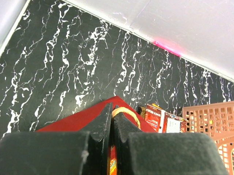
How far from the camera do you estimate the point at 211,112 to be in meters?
0.52

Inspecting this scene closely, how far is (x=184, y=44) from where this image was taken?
65.9 cm

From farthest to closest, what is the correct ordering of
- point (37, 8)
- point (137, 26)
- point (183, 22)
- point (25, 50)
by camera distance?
1. point (137, 26)
2. point (183, 22)
3. point (37, 8)
4. point (25, 50)

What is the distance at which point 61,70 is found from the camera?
18.75 inches

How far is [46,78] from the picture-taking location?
453 mm

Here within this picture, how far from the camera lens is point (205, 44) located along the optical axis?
0.63 metres

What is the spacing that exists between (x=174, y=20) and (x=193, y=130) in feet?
1.45

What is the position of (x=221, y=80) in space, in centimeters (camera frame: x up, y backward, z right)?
(4.8, -79.1, 59.7)

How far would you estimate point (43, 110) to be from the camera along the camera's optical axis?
429mm

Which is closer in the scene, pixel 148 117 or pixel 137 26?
pixel 148 117

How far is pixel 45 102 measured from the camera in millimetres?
436

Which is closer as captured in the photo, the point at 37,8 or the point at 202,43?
the point at 37,8

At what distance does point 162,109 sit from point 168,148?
540 mm

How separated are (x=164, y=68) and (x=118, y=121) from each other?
61.0cm

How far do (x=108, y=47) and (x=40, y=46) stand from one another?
0.794 ft

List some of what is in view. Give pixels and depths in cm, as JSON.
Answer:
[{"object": "red packet", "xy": [155, 113], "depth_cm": 52.0}]

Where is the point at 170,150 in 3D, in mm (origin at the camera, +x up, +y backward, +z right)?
(-14, -31, 12)

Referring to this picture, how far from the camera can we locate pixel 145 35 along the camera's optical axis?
2.115 ft
